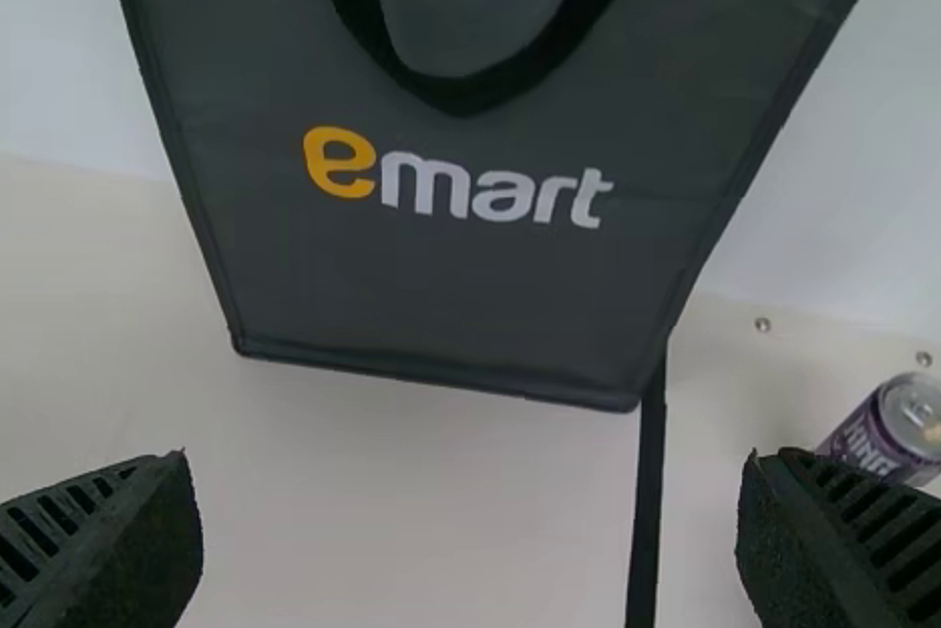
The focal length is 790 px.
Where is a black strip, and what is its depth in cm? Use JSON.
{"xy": [642, 564], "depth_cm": 52.5}
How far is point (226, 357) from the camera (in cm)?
55.4
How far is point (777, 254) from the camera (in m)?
0.61
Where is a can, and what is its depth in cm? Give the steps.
Location: (907, 433)
Edge pixels: (864, 401), (936, 473)
Size in the image = sqrt((936 - 864)**2 + (473 - 401)**2) = 102 px
Physical size ~ 5.4 cm
Depth = focal length * physical size / size in the image = 790 * 5.4 / 102 = 41.8 cm
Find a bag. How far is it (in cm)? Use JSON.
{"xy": [465, 160], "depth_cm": 37.6}
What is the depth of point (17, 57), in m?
0.53
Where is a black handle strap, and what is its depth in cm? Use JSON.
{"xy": [441, 91], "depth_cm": 33.7}
